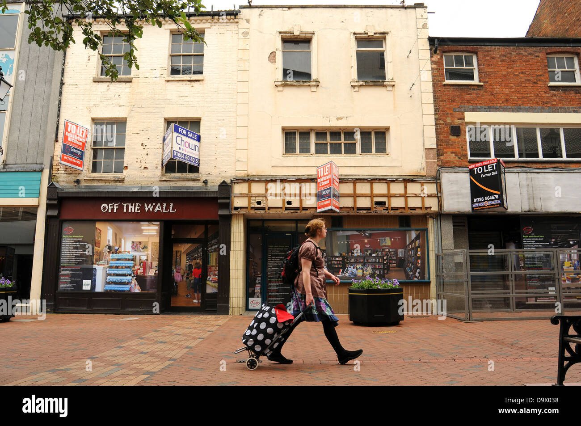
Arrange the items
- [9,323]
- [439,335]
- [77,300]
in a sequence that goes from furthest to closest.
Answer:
1. [77,300]
2. [9,323]
3. [439,335]

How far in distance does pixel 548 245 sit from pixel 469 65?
645 centimetres

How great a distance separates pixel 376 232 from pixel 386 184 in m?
1.53

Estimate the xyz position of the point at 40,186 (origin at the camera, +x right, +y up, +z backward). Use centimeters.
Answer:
(-801, 85, -1313)

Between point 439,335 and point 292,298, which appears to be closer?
point 292,298

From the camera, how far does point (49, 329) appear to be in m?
9.46

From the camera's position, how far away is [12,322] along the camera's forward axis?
10.7 metres

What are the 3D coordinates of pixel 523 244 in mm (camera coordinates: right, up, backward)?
(7275, -977, -12781)

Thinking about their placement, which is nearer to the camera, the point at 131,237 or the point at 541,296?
the point at 541,296

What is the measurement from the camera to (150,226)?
1301cm

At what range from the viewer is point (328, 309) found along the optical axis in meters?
5.46

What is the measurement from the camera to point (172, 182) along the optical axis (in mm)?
13188

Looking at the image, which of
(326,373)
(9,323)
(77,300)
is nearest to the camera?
(326,373)

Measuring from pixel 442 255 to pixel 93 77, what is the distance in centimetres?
1277

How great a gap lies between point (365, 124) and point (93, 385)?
36.8 feet

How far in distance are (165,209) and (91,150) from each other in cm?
336

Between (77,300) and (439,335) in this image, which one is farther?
(77,300)

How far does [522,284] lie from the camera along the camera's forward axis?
10898 mm

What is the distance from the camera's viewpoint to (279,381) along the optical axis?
4.68 meters

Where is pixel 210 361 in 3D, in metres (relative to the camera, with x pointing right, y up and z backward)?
(-1.16, -2.15, -5.93)

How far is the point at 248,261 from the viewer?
1336cm

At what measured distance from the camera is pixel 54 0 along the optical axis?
5.95 metres

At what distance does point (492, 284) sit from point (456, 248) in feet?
7.38
